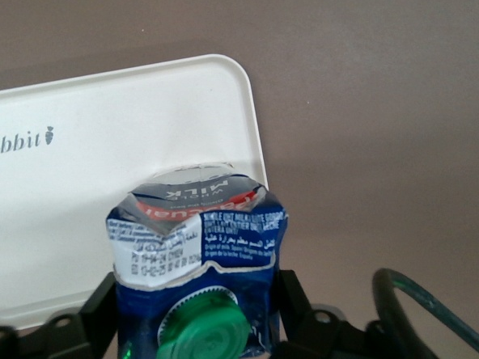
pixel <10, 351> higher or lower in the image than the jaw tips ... lower
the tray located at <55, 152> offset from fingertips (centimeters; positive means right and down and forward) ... [-14.2, -5.8, +13.2]
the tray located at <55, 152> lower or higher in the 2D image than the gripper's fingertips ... higher
